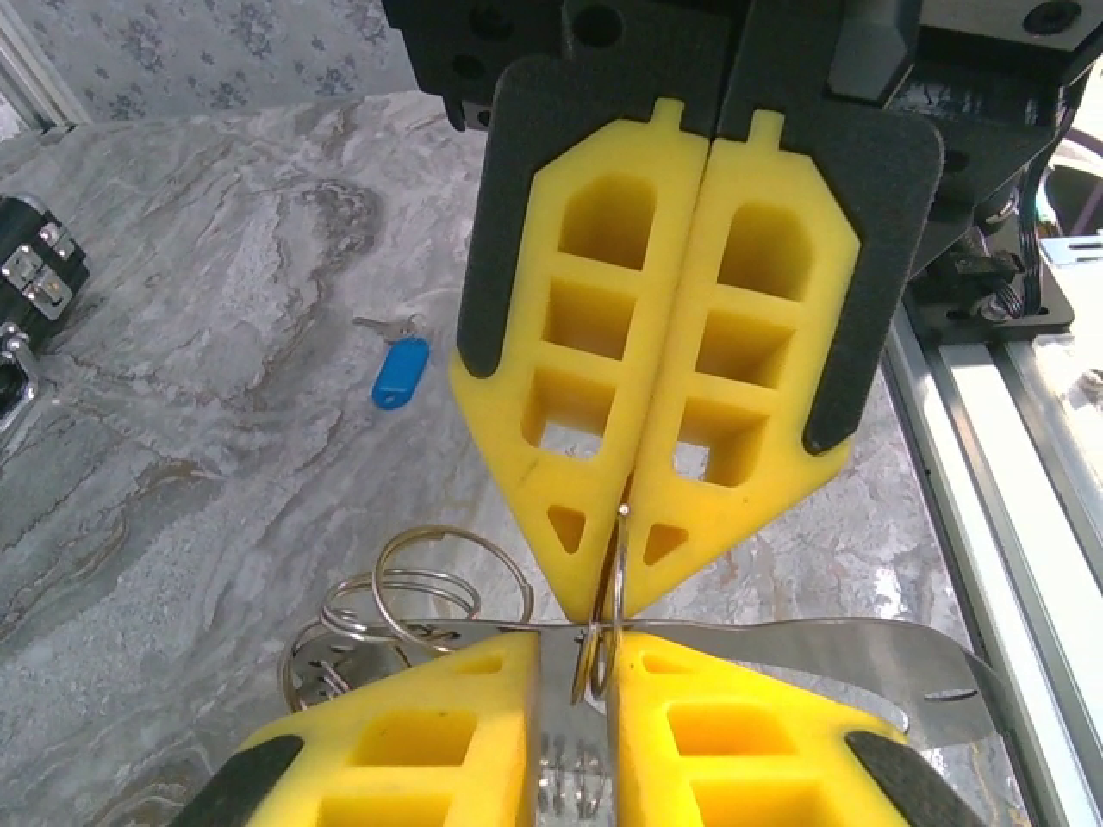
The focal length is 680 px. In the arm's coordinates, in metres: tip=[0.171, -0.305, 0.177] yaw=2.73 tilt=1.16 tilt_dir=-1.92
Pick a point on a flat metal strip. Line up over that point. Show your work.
Flat metal strip: pixel (862, 655)
Where the gripper would land: below the picture
Gap right in the picture ≈ 0.081 m
Gap up in the picture ≈ 0.057 m
Picture right, in the arm's axes = (cos(yaw), sin(yaw)) = (cos(2.73), sin(2.73)) = (-0.916, 0.400)
Picture up, in the arm's axes = (-sin(yaw), cos(yaw)) = (-0.400, -0.916)
Move = gap right × picture right + gap up × picture up = 0.081 × (-0.916, 0.400) + 0.057 × (-0.400, -0.916) = (-0.097, -0.020) m
Target = tip + move = (0.171, -0.305) + (-0.097, -0.020) = (0.074, -0.325) m
Distance to move = √((-0.097)² + (-0.020)²) = 0.099 m
Lined up before the move (within 0.02 m)? 0.099 ≥ 0.02, so no
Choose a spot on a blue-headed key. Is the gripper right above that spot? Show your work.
Blue-headed key: pixel (400, 371)
Where the gripper would land: below the picture
Gap right in the picture ≈ -0.112 m
Gap up in the picture ≈ 0.216 m
Picture right, in the arm's axes = (cos(yaw), sin(yaw)) = (cos(2.73), sin(2.73)) = (-0.916, 0.400)
Picture up, in the arm's axes = (-sin(yaw), cos(yaw)) = (-0.400, -0.916)
Move = gap right × picture right + gap up × picture up = -0.112 × (-0.916, 0.400) + 0.216 × (-0.400, -0.916) = (0.016, -0.243) m
Target = tip + move = (0.171, -0.305) + (0.016, -0.243) = (0.187, -0.548) m
Distance to move = √(0.016² + (-0.243)²) = 0.244 m
Lined up (within 0.02 m)? 0.244 ≥ 0.02, so no
